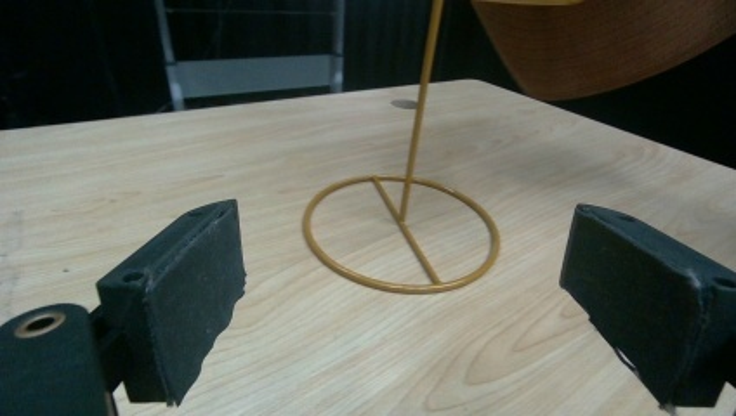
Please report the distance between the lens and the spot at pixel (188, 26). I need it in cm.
roughly 172.2 cm
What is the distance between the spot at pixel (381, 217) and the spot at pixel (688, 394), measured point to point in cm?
roughly 26.5 cm
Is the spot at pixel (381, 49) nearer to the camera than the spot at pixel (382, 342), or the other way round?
the spot at pixel (382, 342)
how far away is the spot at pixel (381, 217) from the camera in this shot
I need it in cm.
roughly 32.5 cm
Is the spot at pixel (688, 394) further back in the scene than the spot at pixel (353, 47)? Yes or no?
no
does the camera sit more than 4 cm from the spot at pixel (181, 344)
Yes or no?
yes
